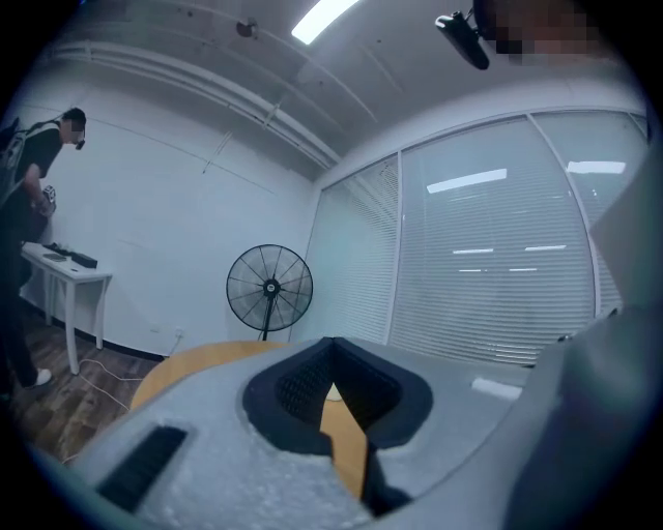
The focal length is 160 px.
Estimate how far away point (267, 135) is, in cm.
176.1
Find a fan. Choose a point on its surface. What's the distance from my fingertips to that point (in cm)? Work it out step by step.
Where the fingertips would meet: pixel (341, 332), depth ~ 11.0 cm
Fan: pixel (270, 282), depth ~ 136.7 cm
Forward = object depth - fingertip depth = 136.7 - 11.0 = 125.7 cm
Right of the fingertips ~ -55.2 cm
Down from the fingertips ~ 14.1 cm
Straight-line distance = sqrt(forward**2 + right**2 + down**2) = sqrt(125.7**2 + (-55.2)**2 + 14.1**2) = 138.0 cm
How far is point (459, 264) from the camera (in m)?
0.687
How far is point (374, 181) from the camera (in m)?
1.338
